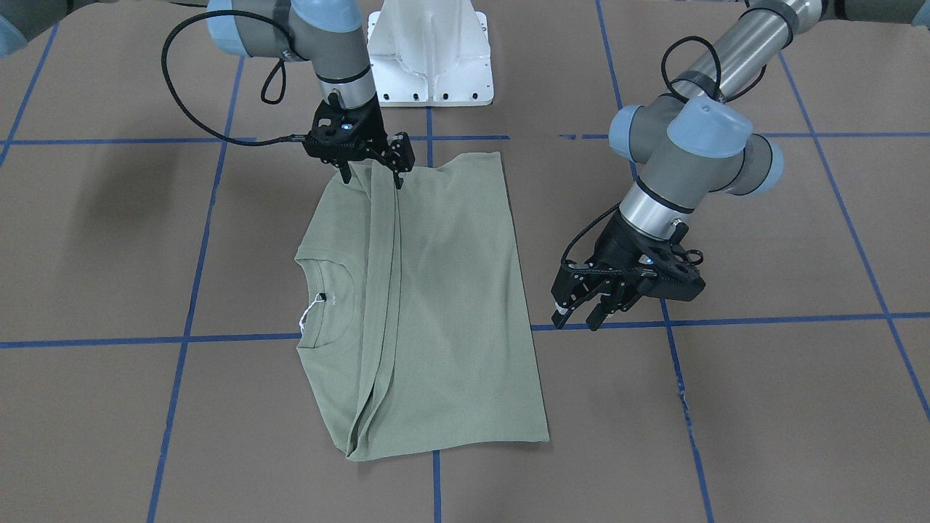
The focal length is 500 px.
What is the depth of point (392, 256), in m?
0.88
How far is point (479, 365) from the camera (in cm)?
79.0
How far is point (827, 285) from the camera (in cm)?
90.2
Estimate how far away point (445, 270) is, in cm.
87.1
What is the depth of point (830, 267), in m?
0.92
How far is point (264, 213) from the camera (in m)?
0.92
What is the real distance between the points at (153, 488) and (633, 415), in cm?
72.3
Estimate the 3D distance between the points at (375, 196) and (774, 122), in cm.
85.0
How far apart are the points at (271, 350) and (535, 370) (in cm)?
42.7
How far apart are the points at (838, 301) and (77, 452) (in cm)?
125.7
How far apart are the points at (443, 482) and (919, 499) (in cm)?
71.8
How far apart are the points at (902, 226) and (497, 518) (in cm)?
93.8
